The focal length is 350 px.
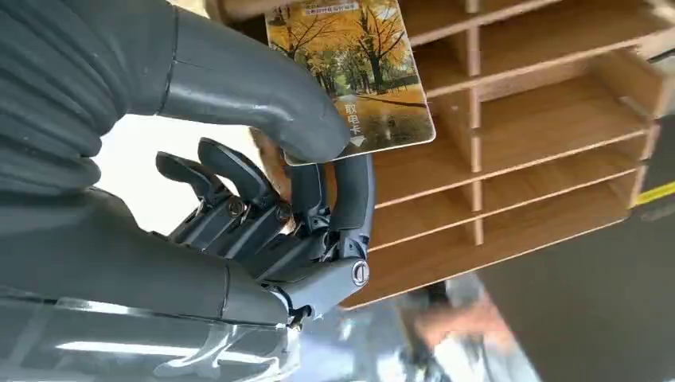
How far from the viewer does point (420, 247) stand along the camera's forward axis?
218mm

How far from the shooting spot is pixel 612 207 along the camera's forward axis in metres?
0.215

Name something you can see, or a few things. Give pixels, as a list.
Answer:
- wooden organizer (541,119)

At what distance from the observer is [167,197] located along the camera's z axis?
0.282 m
